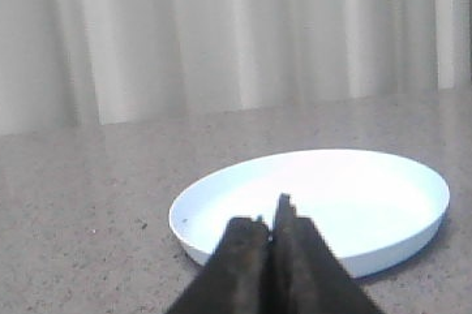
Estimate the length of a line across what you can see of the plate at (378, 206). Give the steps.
Actual span: about 18.5 cm
Opposite edges: (175, 198), (443, 220)
Apparent span = sqrt((443 - 175)^2 + (220 - 198)^2) = 269 px
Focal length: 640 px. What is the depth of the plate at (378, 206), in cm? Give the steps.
Depth = focal length * actual span / apparent span = 640 * 18.5 / 269 = 44.0 cm
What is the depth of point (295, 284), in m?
0.09
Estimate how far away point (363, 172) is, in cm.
49.7
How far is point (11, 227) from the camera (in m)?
0.49
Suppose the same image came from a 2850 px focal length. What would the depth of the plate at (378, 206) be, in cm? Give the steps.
Depth = focal length * actual span / apparent span = 2850 * 18.5 / 269 = 196.0 cm
